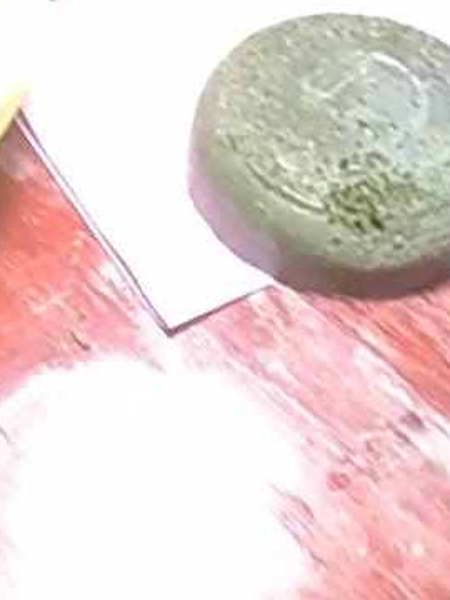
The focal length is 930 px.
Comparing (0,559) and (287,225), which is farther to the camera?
(287,225)

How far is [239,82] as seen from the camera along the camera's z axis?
32.0 centimetres

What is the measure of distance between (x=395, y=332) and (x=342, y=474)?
53mm

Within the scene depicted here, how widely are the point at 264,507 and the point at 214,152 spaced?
0.115 m

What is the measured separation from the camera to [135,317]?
0.313 metres

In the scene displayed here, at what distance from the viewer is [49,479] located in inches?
11.14

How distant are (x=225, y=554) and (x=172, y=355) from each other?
65 millimetres

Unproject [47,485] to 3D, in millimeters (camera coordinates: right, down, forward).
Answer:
(-54, 56, 282)

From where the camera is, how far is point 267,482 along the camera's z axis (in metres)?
0.289

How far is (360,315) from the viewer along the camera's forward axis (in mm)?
319

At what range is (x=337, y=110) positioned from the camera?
1.031ft

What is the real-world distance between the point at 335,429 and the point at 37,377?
0.095 metres

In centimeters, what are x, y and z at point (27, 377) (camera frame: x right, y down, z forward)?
(-6.4, 2.5, 29.9)

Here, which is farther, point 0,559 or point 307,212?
point 307,212

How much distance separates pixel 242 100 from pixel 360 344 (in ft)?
0.295

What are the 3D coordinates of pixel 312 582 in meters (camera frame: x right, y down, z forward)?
(0.024, 0.079, 0.277)

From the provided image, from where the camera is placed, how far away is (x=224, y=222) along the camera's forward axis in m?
0.314

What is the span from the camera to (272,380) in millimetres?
306

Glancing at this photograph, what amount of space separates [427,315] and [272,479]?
79mm

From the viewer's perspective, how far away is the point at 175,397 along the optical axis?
0.300 m
